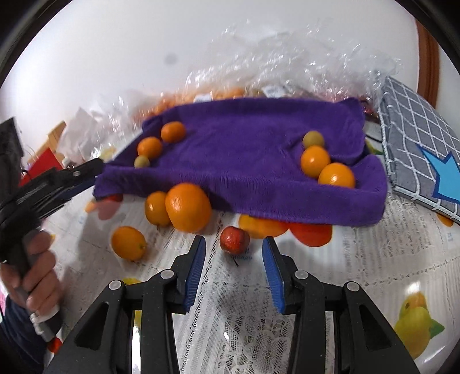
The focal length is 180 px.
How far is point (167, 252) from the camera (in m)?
0.148
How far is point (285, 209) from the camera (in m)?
0.138
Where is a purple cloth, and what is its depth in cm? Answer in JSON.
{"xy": [244, 161], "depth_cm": 20.7}
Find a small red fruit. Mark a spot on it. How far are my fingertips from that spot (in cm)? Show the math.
Where the fingertips would meet: pixel (234, 244), depth ≈ 12.9 cm
Small red fruit: pixel (234, 239), depth ≈ 12.5 cm
Ahead = object depth − fingertip depth = 12.5 − 12.9 = -0.4 cm
Right of the fingertips ≈ 0.0 cm
Down from the fingertips ≈ -0.5 cm
Straight-line distance = √(ahead² + right² + down²) = √((-0.4)² + 0.0² + (-0.5)²) = 0.6 cm
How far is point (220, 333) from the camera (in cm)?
9.5
